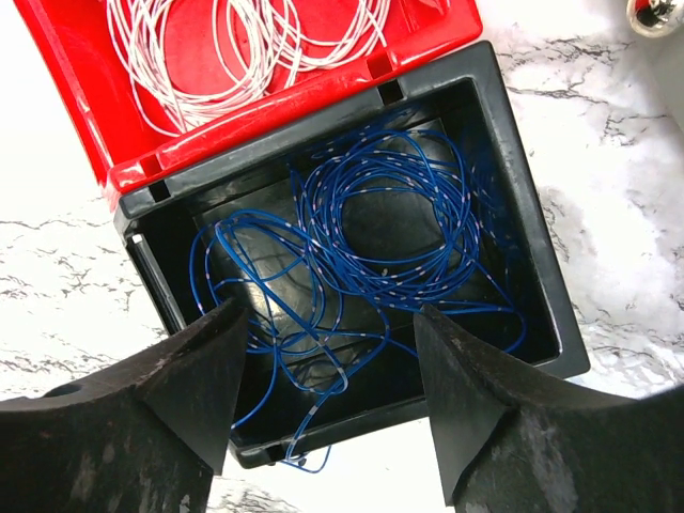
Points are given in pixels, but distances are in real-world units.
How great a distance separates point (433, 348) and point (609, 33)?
0.610 ft

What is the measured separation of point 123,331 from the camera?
0.26m

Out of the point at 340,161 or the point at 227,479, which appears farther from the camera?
the point at 227,479

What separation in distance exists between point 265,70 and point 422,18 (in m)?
0.08

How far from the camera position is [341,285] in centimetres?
23.0

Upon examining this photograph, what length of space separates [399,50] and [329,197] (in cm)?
9.0

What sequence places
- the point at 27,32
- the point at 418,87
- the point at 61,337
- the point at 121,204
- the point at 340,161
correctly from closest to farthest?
the point at 418,87
the point at 121,204
the point at 340,161
the point at 27,32
the point at 61,337

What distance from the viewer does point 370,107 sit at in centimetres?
13.8

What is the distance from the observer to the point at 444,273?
216 millimetres

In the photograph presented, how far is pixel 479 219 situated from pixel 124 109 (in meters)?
0.19

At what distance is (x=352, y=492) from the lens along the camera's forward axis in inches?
10.12

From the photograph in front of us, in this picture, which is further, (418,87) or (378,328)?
(378,328)

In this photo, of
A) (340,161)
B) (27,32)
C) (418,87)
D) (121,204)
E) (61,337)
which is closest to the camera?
(418,87)

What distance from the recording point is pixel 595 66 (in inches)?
7.83

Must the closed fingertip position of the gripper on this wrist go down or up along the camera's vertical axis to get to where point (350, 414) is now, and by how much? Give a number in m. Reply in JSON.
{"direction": "down", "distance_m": 0.042}

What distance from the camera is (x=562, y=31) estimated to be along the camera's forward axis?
0.20m

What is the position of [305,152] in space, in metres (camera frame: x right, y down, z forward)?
(-0.015, -0.041, 0.161)

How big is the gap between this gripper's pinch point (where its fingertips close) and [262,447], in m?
0.07

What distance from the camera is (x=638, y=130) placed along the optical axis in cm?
20.2

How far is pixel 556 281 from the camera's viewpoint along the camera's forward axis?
144 mm

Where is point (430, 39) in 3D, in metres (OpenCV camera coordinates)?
(0.027, -0.071, 0.133)

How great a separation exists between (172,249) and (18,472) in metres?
0.17

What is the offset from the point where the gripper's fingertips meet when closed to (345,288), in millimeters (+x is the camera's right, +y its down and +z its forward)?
(6, -4, 80)

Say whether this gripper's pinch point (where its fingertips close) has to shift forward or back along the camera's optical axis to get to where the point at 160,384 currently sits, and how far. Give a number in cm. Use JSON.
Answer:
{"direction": "back", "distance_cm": 6.8}

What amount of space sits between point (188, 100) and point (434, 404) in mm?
190

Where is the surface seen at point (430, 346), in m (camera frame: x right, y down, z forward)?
(0.023, 0.024, 0.115)
